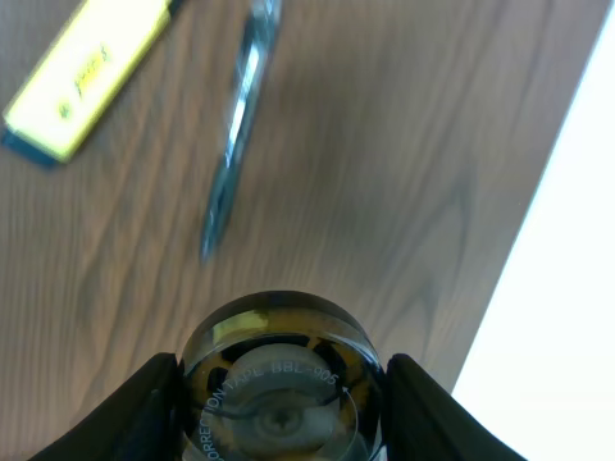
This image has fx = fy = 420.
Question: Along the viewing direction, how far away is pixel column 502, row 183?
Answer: 34.2 centimeters

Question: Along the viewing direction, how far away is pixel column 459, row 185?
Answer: 31.5 centimeters

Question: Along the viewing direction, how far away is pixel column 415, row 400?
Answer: 7.0 centimeters

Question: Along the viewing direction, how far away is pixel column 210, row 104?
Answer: 19.9 centimeters

